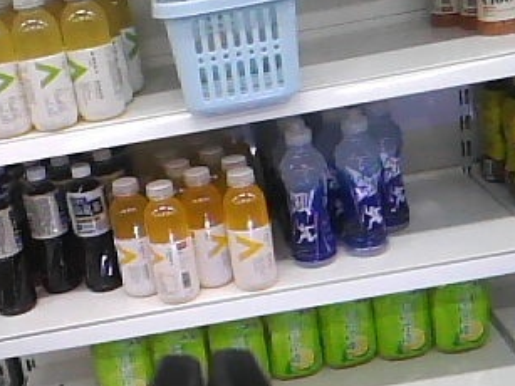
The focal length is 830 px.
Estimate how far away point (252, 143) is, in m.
1.353
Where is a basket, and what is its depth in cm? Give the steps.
Location: (228, 10)
Edge pixels: (170, 39), (296, 18)
Size in the image = √((296 − 170)² + (39 − 18)²) = 128 px
True size ≈ 16.1 cm
Distance = focal length × true size ÷ size in the image = 830 × 16.1 ÷ 128 = 104.4 cm
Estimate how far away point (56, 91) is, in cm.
111.6
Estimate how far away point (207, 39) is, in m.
1.047
